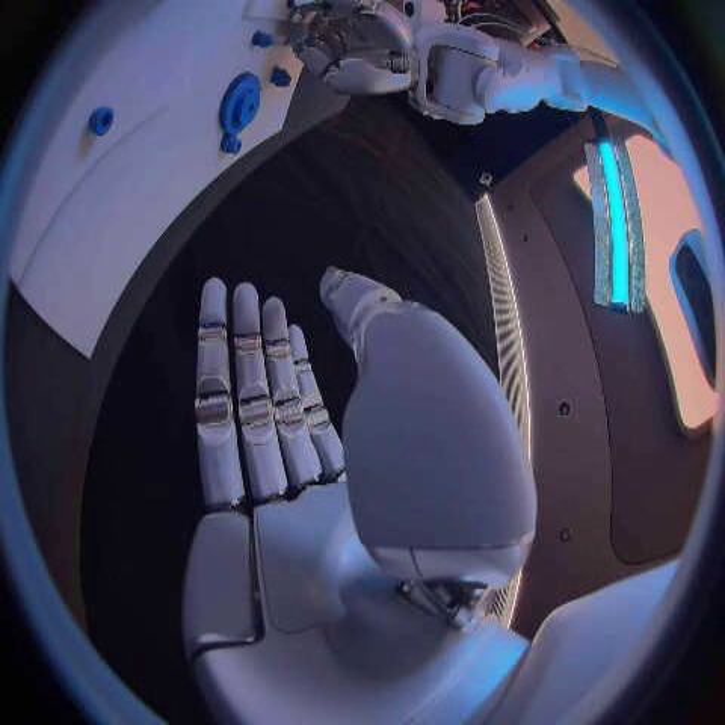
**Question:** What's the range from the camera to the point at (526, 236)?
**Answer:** 139.9 centimeters

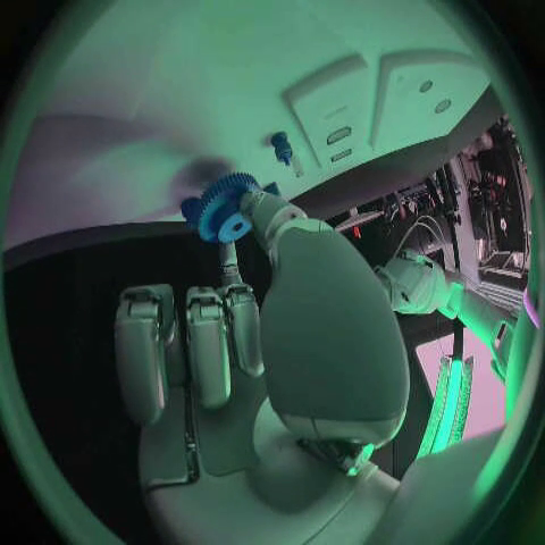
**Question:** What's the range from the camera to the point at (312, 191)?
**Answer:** 24.3 centimeters

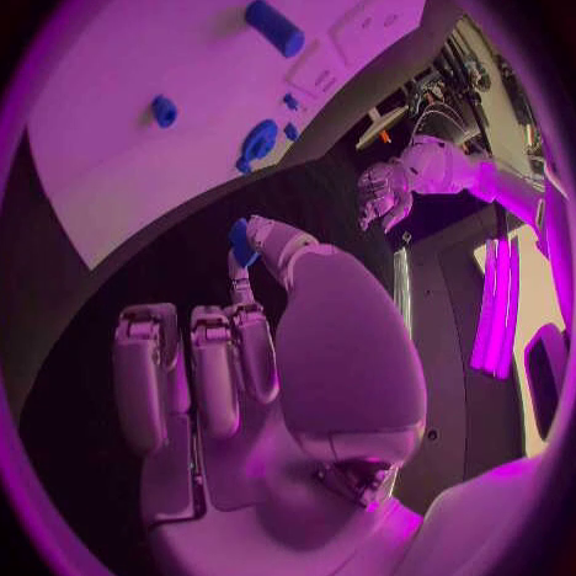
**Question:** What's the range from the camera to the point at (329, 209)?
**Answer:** 131.9 centimeters

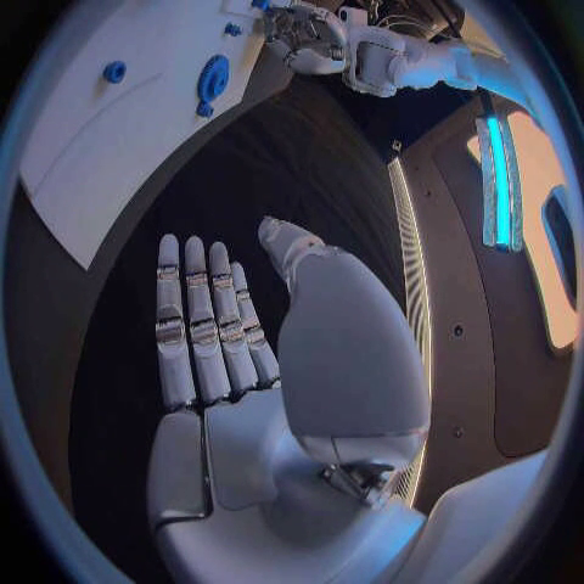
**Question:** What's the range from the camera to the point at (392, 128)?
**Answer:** 173.6 centimeters

